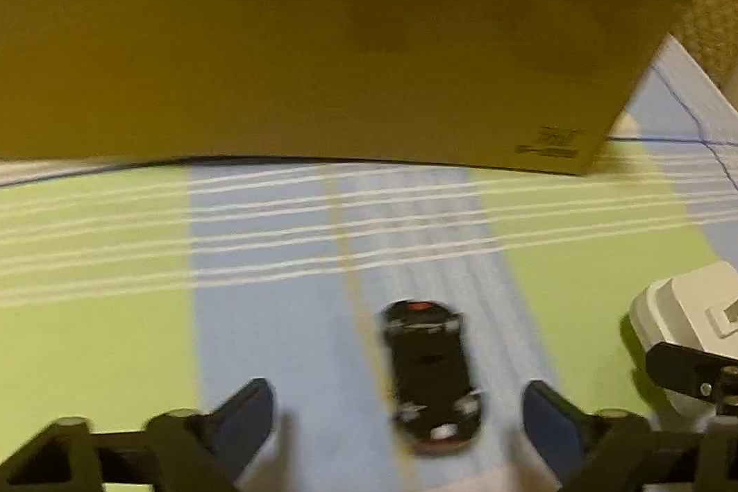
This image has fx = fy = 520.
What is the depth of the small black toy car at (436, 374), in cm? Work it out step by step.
Real size ≈ 2.8 cm
Endpoints: (392, 381), (470, 369)
Size in pixels = √((470 − 392)² + (381 − 369)²) = 79 px
Depth = focal length × real size ÷ size in pixels = 520 × 2.8 ÷ 79 = 18.4 cm
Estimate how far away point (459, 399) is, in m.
0.17
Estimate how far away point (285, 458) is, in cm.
17.4
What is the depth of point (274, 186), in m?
0.24
